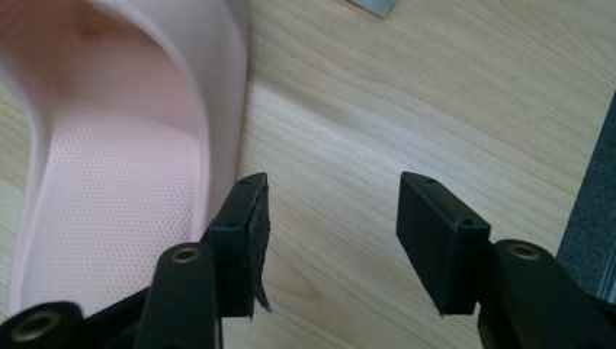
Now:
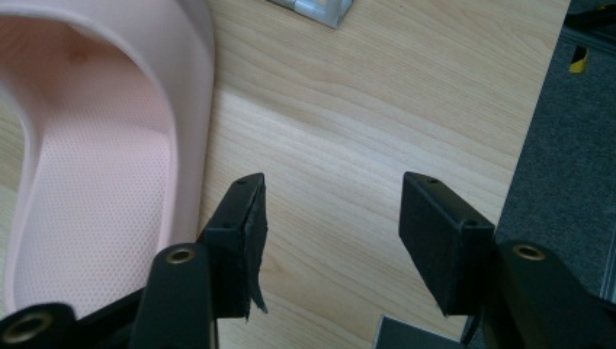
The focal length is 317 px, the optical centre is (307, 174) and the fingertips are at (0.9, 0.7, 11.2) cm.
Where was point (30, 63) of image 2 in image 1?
[37, 42]
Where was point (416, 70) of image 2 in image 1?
[472, 73]
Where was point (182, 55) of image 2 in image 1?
[217, 44]
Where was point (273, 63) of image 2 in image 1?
[313, 54]
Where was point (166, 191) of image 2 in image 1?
[196, 197]
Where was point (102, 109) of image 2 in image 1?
[120, 101]
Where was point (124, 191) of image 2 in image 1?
[147, 197]
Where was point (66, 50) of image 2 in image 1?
[77, 26]
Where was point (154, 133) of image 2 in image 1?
[181, 131]
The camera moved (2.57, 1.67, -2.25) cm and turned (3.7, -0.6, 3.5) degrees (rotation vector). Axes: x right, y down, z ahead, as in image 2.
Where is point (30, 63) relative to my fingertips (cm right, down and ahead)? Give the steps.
In image 1: (37, 42)
Lens distortion: small
With the camera's turn undone = (37, 42) rotated by (-3.7, 0.6, -3.5) degrees = (42, 82)
Disparity in y = 82 − 63 = 19 px
Pixels from centre = 82 − 174 = -92 px
Depth = (focal length × move down − pixels from centre × move ahead) / disparity = (317 × 1.67 − (-92) × (-2.25)) / 19 = (529.39 − 207) / 19 = 322.39 / 19 = 17.0 cm
Right of the camera ≈ -15.0 cm
Down from the camera ≈ -6.0 cm
From the fingertips = (right, down, depth) − fingertips = (-15.0, -6.0, 17.0) − (0.9, 0.7, 11.2) = (-15.9, -6.7, 5.8) cm
Would the fingertips close on that exact spot? no
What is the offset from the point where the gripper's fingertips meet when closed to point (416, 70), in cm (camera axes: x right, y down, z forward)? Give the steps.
In image 1: (472, 73)
Lens distortion: small
With the camera's turn undone = (472, 73) rotated by (-3.7, 0.6, -3.5) degrees = (467, 85)
Disparity in x = 467 − 416 = 51 px
Pixels from centre = 467 − 307 = 160 px
Depth = (focal length × move right − pixels from centre × move ahead) / disparity = (317 × 2.57 − 160 × (-2.25)) / 51 = (814.69 − (-360)) / 51 = 1174.69 / 51 = 23.0 cm
Right of the camera = (x − centre x) × depth / focal length = (416 − 307) × 23.0 / 317 = 7.9 cm
Down from the camera = (y − centre y) × depth / focal length = (70 − 174) × 23.0 / 317 = -7.5 cm
From the fingertips = (right, down, depth) − fingertips = (7.9, -7.5, 23.0) − (0.9, 0.7, 11.2) = (7.0, -8.2, 11.8) cm
Would the fingertips close on that exact spot? no
